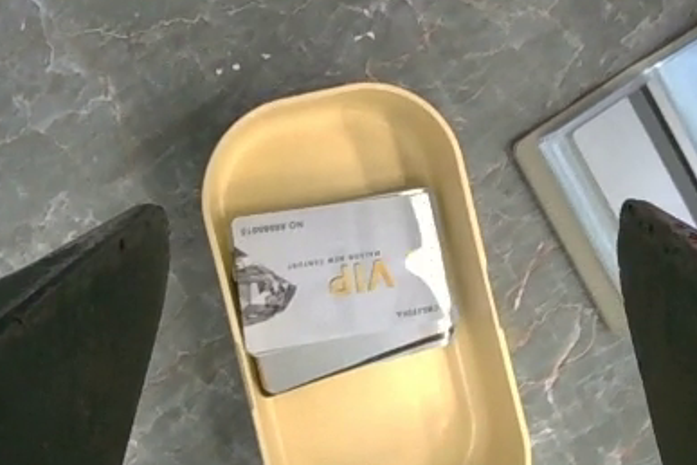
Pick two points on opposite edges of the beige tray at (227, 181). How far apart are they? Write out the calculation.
Actual size ≈ 10.5 cm
Edges: (237, 358), (493, 297)
Size in the image = √((493 - 237)² + (358 - 297)²) = 263 px
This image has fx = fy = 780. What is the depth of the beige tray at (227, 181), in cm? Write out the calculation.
Depth = focal length × actual size / size in the image = 780 × 10.5 / 263 = 31.1 cm
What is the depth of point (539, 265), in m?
0.361
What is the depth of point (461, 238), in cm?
32.1
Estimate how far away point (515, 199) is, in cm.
36.0
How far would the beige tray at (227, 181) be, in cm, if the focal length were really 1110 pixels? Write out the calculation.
Depth = focal length × actual size / size in the image = 1110 × 10.5 / 263 = 44.3 cm
